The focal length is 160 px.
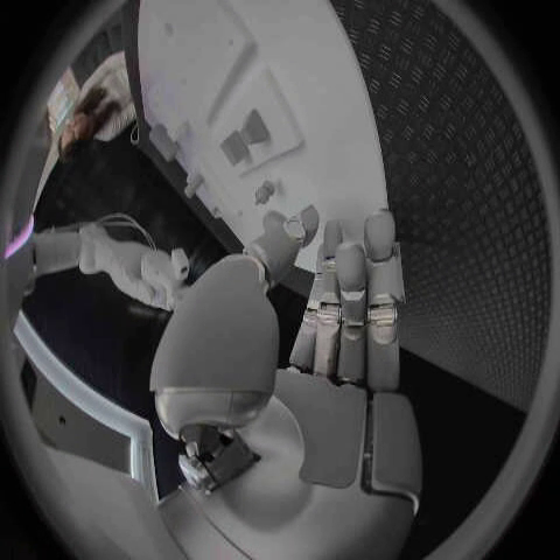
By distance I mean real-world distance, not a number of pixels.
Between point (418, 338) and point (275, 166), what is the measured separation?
26.9 cm

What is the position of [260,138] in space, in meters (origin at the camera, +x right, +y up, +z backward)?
(-0.016, 0.083, -0.097)

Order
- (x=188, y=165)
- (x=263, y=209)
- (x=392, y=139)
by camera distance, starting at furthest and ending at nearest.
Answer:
(x=188, y=165)
(x=263, y=209)
(x=392, y=139)

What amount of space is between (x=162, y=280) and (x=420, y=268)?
39.9 cm

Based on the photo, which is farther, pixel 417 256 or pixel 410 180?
pixel 417 256

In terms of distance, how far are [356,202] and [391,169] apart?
0.120 feet

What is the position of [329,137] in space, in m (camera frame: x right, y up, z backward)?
(0.031, 0.076, -0.086)

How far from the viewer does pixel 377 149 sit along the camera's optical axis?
0.07m

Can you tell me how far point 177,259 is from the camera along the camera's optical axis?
275 millimetres

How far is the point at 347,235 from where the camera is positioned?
0.14m

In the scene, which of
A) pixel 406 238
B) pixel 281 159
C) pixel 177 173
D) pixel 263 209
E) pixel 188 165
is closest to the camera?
pixel 406 238

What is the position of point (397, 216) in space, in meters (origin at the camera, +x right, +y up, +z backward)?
(0.087, 0.039, -0.097)

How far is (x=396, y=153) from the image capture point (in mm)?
68

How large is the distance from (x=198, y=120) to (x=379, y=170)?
0.20 metres

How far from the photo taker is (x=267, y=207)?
0.20 meters

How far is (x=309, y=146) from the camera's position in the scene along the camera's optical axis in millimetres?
100

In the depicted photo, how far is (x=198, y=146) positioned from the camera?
182 millimetres

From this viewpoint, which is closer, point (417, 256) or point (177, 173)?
point (417, 256)

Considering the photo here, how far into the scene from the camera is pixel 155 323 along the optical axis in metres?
1.01

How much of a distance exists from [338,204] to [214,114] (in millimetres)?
148

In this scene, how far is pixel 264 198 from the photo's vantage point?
138 mm

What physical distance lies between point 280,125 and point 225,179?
0.479ft

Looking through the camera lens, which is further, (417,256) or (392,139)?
(417,256)
